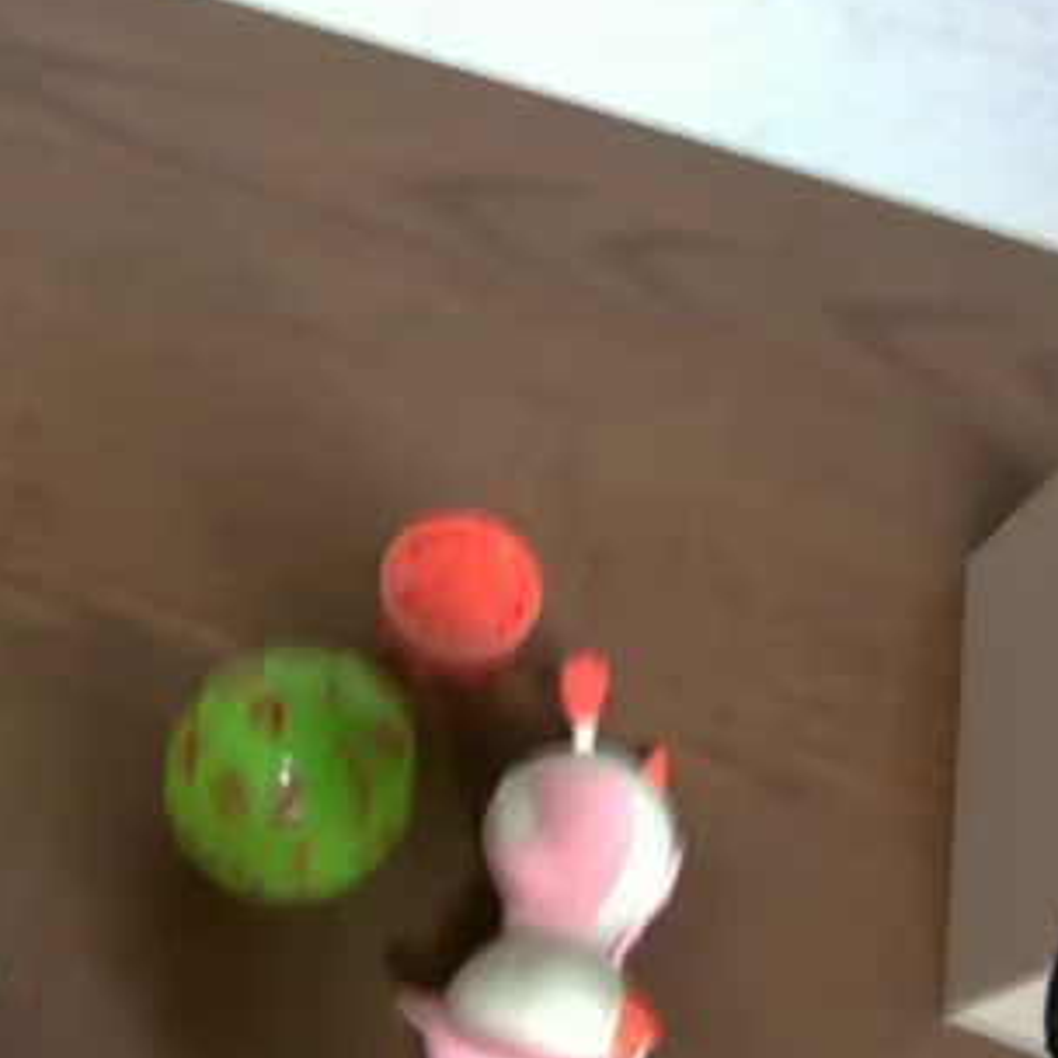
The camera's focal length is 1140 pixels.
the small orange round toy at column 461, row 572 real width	5.2 cm
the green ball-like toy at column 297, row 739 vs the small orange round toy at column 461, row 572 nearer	The green ball-like toy
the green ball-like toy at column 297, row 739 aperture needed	6.0 cm
